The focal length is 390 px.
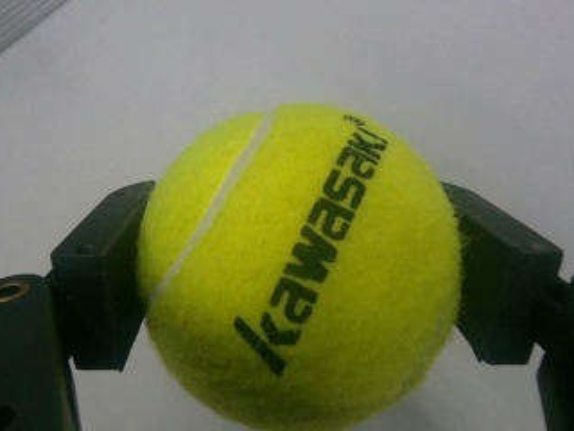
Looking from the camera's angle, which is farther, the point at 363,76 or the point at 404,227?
the point at 363,76

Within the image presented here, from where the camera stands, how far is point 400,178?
2.86 inches

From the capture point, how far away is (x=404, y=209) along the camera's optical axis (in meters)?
0.07

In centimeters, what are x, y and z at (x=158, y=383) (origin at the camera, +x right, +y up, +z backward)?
(-5.6, -7.3, -16.6)

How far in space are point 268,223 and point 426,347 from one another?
0.04 m

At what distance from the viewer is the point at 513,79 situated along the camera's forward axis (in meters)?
0.20

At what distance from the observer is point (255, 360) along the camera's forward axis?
0.06 meters

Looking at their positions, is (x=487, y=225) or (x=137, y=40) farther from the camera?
(x=137, y=40)

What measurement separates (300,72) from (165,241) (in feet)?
0.59

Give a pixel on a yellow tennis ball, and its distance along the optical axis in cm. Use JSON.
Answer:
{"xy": [296, 270], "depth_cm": 6.4}

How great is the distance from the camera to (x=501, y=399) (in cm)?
14.6

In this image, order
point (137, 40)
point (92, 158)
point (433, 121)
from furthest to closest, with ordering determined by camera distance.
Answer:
point (137, 40), point (92, 158), point (433, 121)

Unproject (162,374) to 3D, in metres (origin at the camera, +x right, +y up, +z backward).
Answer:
(-0.055, -0.070, -0.167)

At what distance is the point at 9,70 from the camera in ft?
0.90

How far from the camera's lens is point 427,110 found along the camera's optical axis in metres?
0.20

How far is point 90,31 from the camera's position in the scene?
0.28 meters

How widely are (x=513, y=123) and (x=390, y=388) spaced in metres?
0.17

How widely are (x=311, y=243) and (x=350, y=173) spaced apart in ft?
0.05
